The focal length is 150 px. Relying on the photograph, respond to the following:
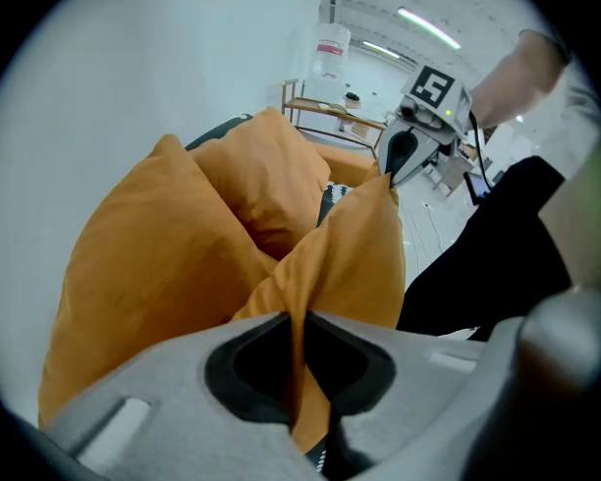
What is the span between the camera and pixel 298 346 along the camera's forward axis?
0.301ft

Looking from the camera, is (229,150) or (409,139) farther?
(229,150)

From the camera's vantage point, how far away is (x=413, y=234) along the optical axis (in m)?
1.195

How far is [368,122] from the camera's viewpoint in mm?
679

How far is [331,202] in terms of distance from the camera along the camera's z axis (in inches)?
22.80

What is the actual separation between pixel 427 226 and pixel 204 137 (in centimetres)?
188.9

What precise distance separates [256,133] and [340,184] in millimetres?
445

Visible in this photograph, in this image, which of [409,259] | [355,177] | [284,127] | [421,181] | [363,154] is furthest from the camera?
[421,181]

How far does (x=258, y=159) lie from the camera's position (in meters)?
0.302

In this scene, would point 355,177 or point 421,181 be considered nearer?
point 355,177

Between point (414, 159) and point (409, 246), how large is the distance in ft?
3.933

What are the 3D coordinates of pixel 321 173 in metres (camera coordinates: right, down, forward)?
(0.081, -0.257, 0.537)

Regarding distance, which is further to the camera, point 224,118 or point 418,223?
point 418,223

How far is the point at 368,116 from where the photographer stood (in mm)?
716

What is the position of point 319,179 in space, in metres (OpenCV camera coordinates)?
(0.070, -0.223, 0.517)

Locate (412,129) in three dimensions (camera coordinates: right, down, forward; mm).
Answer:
(180, -178, 172)

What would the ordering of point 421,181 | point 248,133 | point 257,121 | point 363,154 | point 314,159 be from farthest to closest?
point 421,181 → point 363,154 → point 314,159 → point 257,121 → point 248,133

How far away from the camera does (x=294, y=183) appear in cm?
38.2

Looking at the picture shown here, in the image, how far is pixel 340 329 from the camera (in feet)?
0.232

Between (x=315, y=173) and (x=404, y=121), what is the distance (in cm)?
34.0

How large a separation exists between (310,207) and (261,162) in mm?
183

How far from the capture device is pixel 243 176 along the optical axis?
266mm

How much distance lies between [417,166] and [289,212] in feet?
0.880
